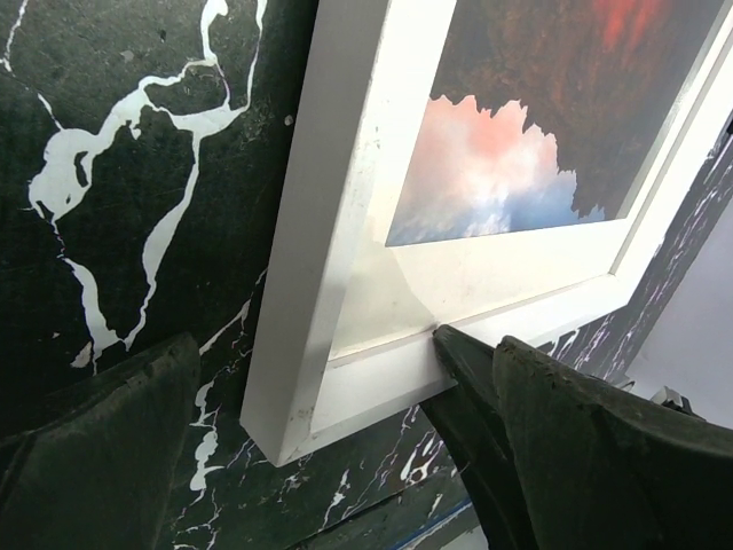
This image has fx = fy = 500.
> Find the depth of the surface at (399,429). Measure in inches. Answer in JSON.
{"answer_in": 11.0}
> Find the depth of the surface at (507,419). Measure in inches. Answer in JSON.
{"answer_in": 5.3}
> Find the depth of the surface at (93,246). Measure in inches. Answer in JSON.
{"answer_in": 4.5}
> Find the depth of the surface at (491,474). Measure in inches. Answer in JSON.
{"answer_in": 7.4}
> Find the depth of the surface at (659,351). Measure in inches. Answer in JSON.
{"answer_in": 29.7}
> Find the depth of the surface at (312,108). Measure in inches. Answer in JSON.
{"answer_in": 5.1}
